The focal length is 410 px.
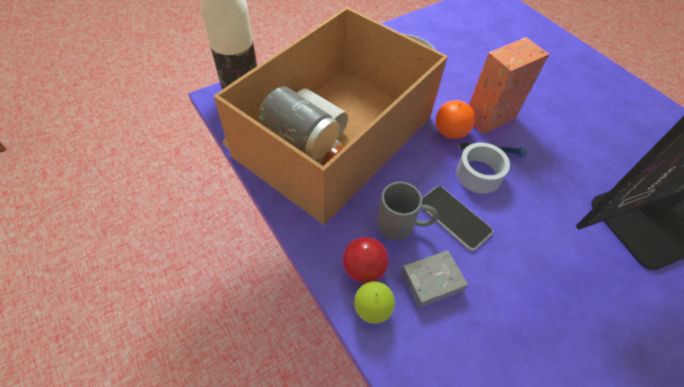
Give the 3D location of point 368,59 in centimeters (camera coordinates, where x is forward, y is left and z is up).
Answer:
(96.7, -6.1, 31.3)

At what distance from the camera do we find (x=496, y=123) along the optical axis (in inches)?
36.86

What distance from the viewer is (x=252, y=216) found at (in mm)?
1581

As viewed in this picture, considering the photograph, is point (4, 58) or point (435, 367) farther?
point (4, 58)

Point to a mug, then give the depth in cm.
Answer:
[402,203], 79.2 cm

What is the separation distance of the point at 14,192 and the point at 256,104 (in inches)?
53.26

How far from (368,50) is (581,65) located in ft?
1.93

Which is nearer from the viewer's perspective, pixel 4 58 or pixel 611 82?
pixel 611 82

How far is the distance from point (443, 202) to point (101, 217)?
1.33 metres

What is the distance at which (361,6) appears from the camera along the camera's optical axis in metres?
2.41

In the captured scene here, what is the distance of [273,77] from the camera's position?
0.84 m

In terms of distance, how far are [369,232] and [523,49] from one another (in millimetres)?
480

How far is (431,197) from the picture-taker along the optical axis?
82.7cm

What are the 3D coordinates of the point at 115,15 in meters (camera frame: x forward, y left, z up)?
(2.285, 1.247, 0.980)

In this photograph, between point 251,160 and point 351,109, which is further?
point 351,109

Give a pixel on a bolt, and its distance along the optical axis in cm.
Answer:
[515,151], 89.9 cm

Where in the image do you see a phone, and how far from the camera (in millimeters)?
(457, 218), 801 millimeters

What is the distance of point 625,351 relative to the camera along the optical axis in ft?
2.21

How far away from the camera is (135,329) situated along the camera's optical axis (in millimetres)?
1328

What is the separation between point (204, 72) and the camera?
6.701 feet
